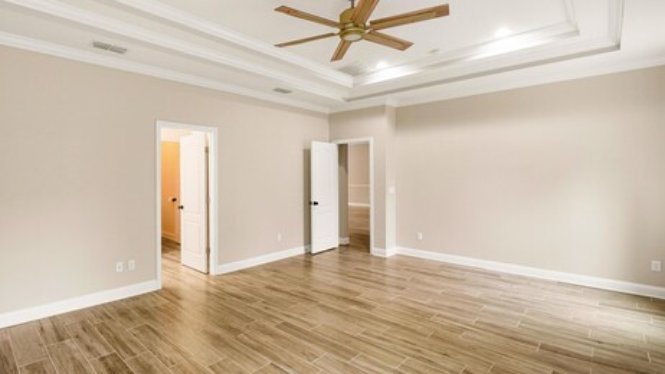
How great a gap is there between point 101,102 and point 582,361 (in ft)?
17.2

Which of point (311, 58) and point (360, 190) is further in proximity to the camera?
point (360, 190)

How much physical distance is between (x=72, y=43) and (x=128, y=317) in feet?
9.75

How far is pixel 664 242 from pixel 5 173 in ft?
24.0

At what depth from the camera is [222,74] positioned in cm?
432

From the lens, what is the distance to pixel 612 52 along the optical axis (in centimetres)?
420

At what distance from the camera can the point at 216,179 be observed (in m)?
4.83

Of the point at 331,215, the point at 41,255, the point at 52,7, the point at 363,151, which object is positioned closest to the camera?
the point at 52,7

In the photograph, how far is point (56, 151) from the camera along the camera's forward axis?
316 cm

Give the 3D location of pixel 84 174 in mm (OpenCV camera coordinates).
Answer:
(-2835, -140, 3392)

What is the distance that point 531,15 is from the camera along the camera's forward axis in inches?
137

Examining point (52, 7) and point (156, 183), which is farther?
point (156, 183)

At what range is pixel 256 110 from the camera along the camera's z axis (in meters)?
5.40

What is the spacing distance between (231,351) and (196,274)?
2417 mm

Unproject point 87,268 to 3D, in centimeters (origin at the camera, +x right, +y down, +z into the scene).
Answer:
(-280, 92, 347)

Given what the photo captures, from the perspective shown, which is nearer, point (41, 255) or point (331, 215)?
point (41, 255)

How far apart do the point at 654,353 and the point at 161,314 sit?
4.48 metres

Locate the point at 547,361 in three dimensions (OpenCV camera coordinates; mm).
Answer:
(1660, 1368, 3027)

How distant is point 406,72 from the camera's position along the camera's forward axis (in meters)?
4.96

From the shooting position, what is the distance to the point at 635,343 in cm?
343

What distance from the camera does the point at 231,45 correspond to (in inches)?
141

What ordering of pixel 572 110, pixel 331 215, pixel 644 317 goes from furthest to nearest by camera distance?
pixel 331 215, pixel 572 110, pixel 644 317

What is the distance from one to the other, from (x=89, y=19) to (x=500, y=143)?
5.58 metres
